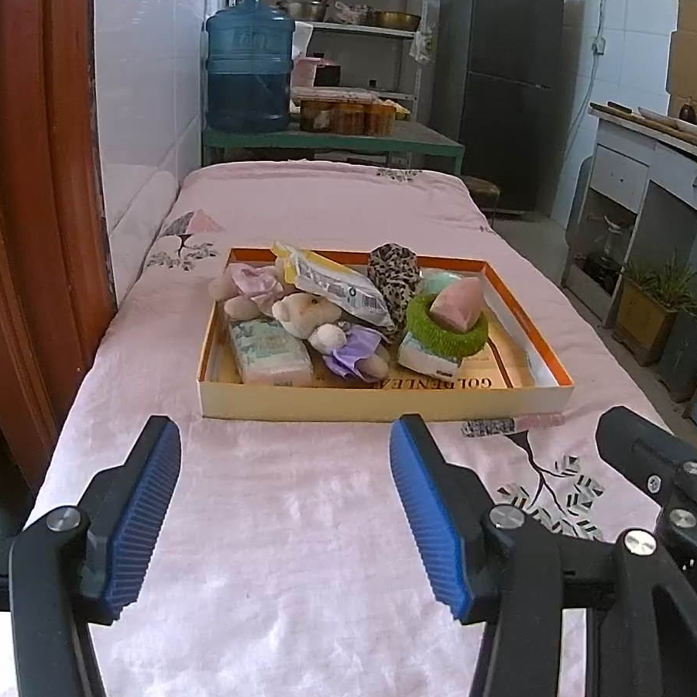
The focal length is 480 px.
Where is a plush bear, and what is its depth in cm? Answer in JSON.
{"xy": [310, 314], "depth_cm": 37.6}
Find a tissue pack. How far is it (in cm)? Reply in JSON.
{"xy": [271, 353], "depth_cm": 36.7}
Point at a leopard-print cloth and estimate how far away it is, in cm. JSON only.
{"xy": [391, 268], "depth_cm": 45.0}
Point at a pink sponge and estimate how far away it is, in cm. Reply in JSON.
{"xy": [457, 299], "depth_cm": 37.2}
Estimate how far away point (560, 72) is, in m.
2.185
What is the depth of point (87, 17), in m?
0.335
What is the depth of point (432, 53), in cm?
227.2
